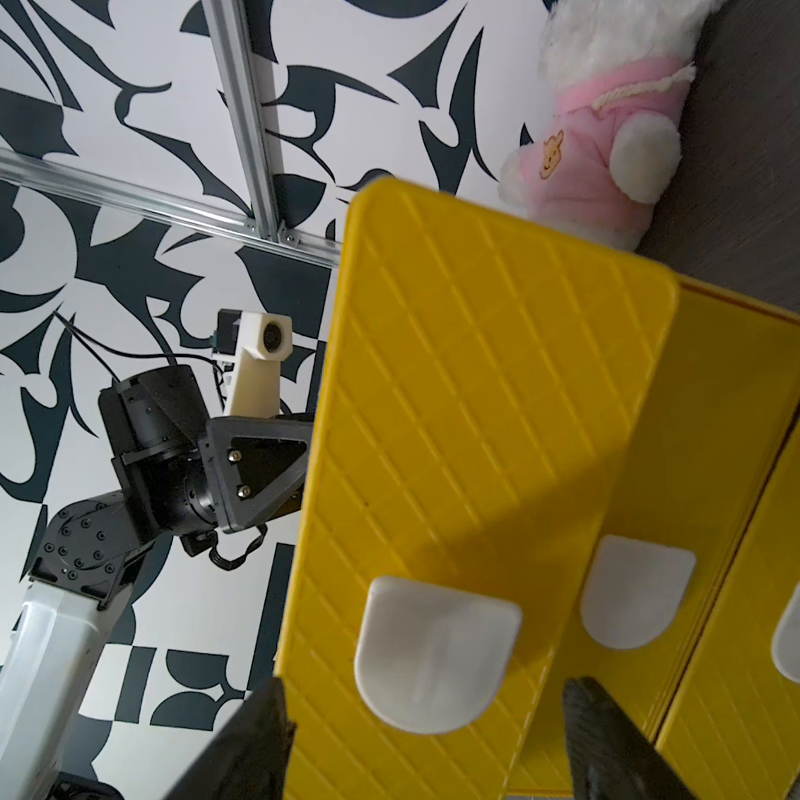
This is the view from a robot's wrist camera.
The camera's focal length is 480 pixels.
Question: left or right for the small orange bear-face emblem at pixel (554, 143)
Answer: right

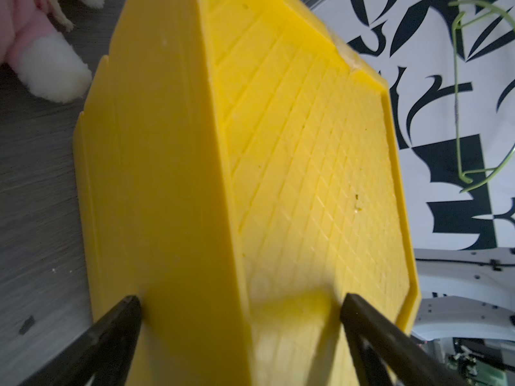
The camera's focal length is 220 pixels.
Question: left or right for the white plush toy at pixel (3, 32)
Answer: left

